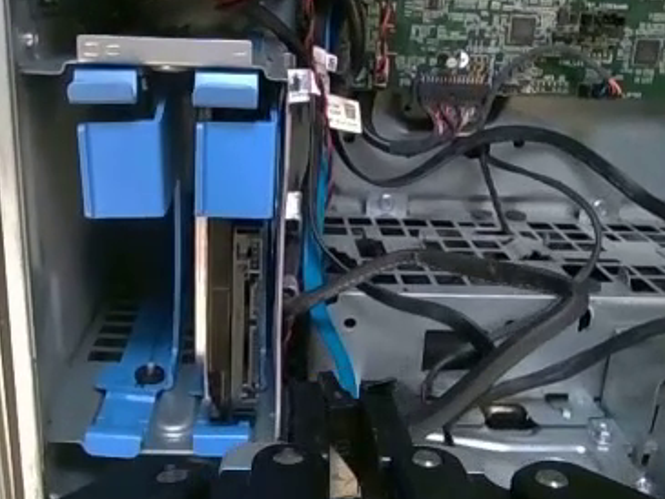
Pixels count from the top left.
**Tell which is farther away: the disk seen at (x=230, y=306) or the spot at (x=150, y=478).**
the disk seen at (x=230, y=306)

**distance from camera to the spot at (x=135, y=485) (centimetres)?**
9.9 cm

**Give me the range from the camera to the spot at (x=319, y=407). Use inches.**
5.3 in

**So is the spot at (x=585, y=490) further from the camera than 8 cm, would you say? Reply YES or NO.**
YES

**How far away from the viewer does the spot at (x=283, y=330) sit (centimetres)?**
22.7 cm

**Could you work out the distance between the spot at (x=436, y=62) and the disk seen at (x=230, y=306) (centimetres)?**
16.4 cm

